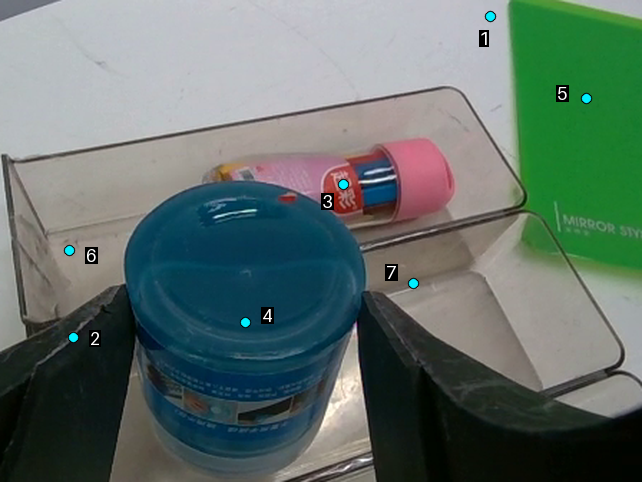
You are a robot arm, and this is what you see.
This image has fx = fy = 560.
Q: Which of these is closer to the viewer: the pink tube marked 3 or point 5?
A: the pink tube marked 3
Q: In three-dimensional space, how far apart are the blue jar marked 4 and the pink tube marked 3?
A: roughly 16.0 cm
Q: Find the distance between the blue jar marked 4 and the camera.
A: roughly 12.8 cm
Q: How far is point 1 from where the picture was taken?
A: roughly 44.0 cm
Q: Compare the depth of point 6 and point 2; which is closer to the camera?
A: point 2
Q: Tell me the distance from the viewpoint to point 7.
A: roughly 30.7 cm
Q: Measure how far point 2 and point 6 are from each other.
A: roughly 19.2 cm
